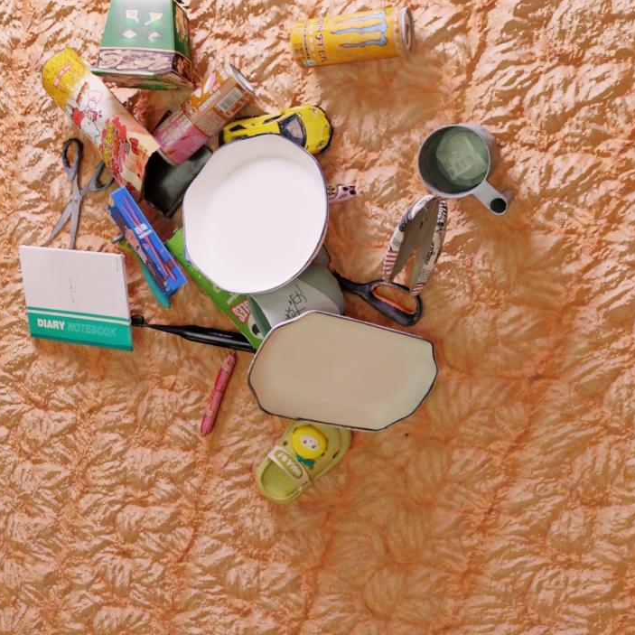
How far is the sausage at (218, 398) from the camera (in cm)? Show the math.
Edges: (232, 352), (203, 435)
Physical size across the line of sight ≈ 13.2 cm
Size in pixels = √((232 − 203)² + (435 − 352)²) = 88 px
Focal length ≈ 830 px
Distance = focal length × physical size / size in pixels = 830 × 13.2 / 88 = 124.5 cm
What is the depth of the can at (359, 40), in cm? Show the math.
Edges: (291, 47), (413, 29)
Physical size across the line of sight ≈ 15.1 cm
Size in pixels = √((413 − 291)² + (47 − 29)²) = 123 px
Distance = focal length × physical size / size in pixels = 830 × 15.1 / 123 = 101.9 cm
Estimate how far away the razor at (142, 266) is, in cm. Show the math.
Edges: (116, 236), (170, 307)
Physical size across the line of sight ≈ 13.0 cm
Size in pixels = √((170 − 116)² + (307 − 236)²) = 89 px
Distance = focal length × physical size / size in pixels = 830 × 13.0 / 89 = 121.2 cm
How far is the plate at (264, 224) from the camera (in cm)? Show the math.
Edges: (255, 136), (255, 294)
Physical size across the line of sight ≈ 19.9 cm
Size in pixels = 294 − 136 = 158 px
Distance = focal length × physical size / size in pixels = 830 × 19.9 / 158 = 104.5 cm
